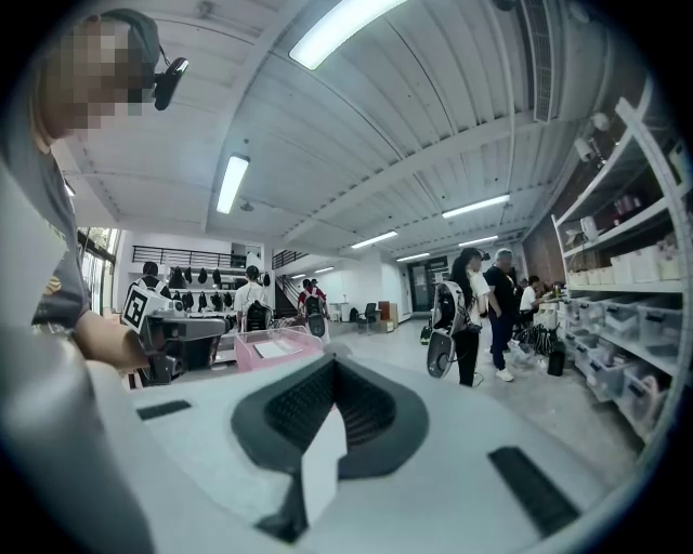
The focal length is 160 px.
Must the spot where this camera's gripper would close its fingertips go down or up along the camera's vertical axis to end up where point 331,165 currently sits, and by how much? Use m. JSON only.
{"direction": "up", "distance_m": 1.521}

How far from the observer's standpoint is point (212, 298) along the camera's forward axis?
2.460 m

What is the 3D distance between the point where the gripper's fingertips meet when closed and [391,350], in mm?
3681

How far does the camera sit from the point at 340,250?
530.3 centimetres

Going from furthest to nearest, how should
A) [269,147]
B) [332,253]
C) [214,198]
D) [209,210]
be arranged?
[332,253], [209,210], [214,198], [269,147]

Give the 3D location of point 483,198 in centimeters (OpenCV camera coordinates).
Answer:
(284.3, -157.3, 243.8)

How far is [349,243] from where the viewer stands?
16.320ft

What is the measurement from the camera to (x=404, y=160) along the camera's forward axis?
1.772 metres

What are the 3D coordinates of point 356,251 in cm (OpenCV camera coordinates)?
(57.0, -87.8, 537.0)

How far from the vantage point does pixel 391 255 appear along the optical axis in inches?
212.34

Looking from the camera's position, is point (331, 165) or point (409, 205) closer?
point (331, 165)

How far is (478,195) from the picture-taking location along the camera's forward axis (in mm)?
2377

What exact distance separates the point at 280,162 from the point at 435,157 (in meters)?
1.889

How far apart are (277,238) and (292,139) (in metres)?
2.818

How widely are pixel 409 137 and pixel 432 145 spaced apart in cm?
31.7

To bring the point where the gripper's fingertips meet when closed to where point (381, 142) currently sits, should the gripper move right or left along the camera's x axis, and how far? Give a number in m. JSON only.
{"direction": "right", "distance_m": 0.490}

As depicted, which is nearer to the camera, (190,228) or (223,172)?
(223,172)

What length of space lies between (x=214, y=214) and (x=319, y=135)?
2.496 m

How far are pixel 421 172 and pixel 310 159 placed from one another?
159.0 cm

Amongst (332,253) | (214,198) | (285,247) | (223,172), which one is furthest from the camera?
(332,253)

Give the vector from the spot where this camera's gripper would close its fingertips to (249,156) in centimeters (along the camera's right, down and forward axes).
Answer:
(-106.2, -150.3, 143.6)

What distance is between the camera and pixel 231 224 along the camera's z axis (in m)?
3.077

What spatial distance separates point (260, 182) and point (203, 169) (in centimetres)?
81.3

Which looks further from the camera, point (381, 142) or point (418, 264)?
point (418, 264)

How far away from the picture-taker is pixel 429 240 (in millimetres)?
4897

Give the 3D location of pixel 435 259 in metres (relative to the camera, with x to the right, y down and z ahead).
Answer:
(3.231, -0.635, 5.029)

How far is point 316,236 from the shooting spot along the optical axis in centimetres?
420.9
